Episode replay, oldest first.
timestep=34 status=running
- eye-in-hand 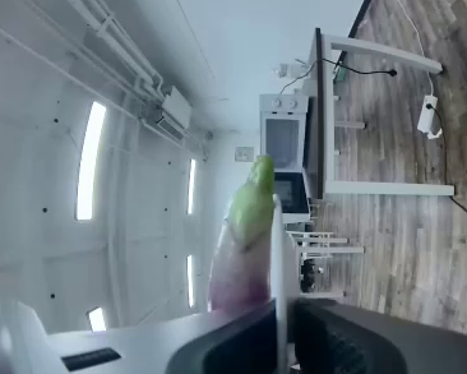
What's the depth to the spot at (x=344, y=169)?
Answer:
7.3 feet
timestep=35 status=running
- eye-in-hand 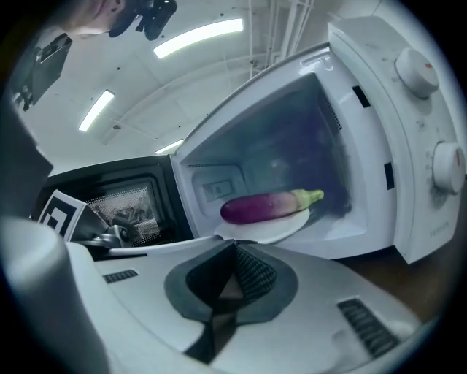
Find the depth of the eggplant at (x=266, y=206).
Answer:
0.5 feet
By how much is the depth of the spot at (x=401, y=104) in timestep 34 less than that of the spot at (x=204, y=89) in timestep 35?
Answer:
3.8 feet
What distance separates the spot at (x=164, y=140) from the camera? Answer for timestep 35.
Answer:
11.8 feet
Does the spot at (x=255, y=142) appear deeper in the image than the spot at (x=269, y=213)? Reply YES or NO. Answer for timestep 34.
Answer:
YES
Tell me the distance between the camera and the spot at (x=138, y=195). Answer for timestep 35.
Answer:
0.6 feet
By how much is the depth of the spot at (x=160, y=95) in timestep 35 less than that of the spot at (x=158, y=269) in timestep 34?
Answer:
6.9 feet
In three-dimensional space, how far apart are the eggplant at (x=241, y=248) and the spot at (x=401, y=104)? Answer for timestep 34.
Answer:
5.3 feet
